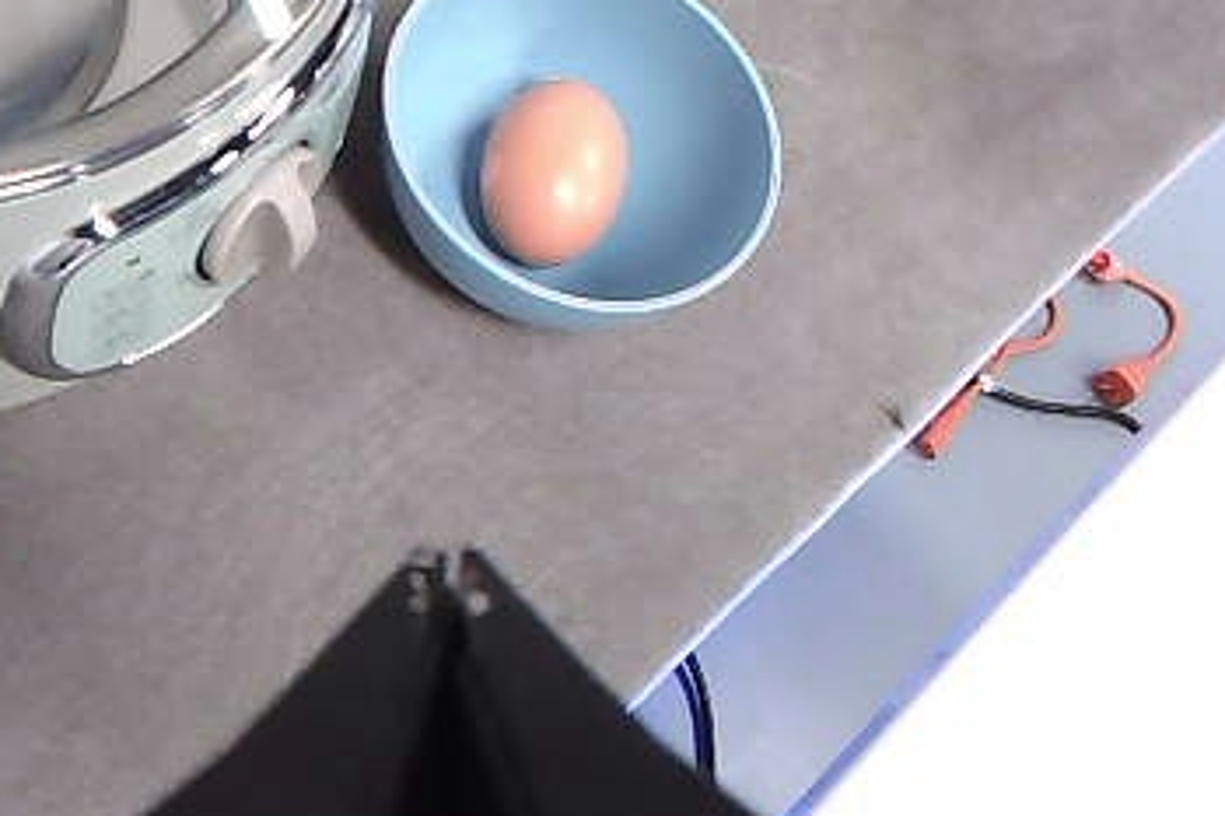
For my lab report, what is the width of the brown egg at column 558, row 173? ~4.3 cm
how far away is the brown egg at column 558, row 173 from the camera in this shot ~45.7 cm
